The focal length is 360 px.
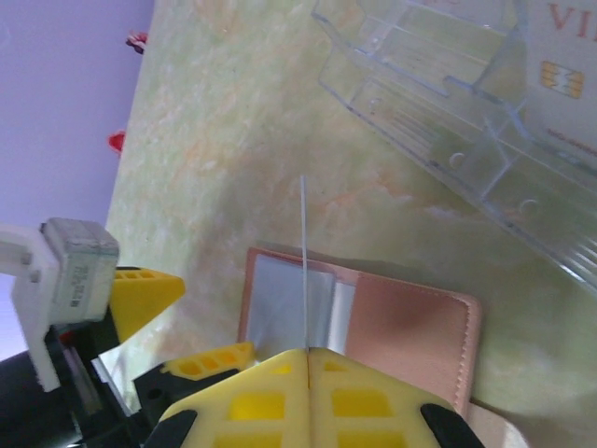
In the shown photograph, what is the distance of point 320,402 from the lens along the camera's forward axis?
65 mm

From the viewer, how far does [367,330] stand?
0.18 m

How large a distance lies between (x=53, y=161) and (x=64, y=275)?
0.52 metres

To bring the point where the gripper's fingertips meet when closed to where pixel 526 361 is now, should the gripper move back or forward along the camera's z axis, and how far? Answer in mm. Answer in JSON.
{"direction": "forward", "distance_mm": 38}

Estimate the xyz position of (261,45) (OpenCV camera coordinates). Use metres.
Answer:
(-0.033, -0.151, 0.304)

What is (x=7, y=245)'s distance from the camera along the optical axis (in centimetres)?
17.2

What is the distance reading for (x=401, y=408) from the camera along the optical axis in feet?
0.20

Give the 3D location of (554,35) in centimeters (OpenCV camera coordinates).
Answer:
(6.1, -4.6, 8.7)

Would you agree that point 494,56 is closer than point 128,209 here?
Yes

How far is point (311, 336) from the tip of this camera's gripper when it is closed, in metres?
0.12

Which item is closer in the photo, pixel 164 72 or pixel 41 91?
pixel 164 72

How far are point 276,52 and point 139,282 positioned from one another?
0.674 feet

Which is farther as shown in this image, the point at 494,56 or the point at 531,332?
the point at 494,56

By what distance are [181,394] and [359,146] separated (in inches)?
6.20

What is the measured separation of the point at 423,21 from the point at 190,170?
255mm

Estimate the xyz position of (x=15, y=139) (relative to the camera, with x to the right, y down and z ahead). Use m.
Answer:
(-0.428, -0.127, 0.538)

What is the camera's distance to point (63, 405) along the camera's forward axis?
180 mm

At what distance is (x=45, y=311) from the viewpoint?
161 millimetres

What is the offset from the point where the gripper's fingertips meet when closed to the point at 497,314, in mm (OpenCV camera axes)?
(75, -2, 48)

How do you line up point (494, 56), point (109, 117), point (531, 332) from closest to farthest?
point (531, 332)
point (494, 56)
point (109, 117)

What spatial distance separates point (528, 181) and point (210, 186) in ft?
0.84

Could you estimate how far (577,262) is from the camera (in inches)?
4.92

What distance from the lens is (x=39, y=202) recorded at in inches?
22.32

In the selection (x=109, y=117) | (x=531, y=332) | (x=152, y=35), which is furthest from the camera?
(x=109, y=117)

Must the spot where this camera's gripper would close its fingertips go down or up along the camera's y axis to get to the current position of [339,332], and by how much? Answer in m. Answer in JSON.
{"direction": "down", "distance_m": 0.022}

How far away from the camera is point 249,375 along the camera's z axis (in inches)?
3.01

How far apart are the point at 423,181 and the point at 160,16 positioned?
0.52 m
